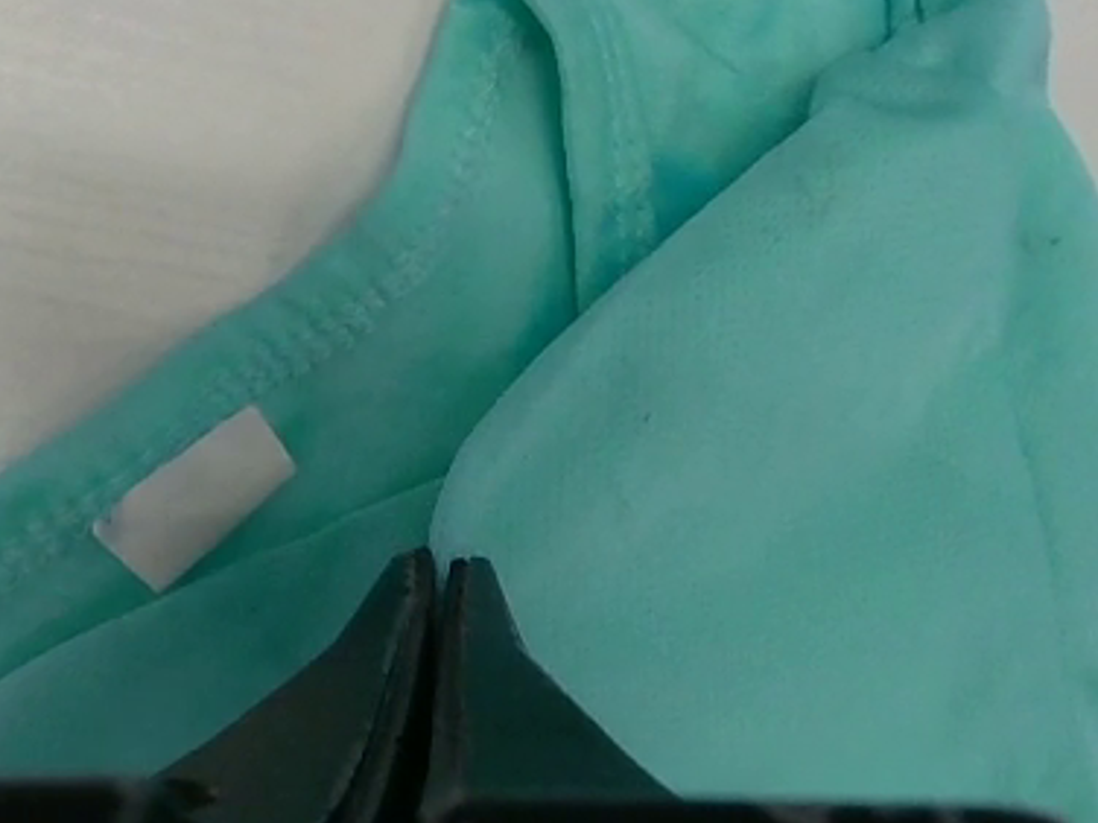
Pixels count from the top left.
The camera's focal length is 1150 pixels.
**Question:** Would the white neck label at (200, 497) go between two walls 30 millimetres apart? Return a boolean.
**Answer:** true

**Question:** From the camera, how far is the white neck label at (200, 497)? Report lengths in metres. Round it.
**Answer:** Roughly 0.16 metres.

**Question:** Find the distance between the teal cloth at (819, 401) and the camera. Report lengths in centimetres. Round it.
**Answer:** 18 centimetres from the camera.

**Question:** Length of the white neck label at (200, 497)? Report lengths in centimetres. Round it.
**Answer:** close to 3 centimetres

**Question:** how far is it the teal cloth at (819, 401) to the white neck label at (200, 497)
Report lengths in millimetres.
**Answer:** Best guess: 97 millimetres.

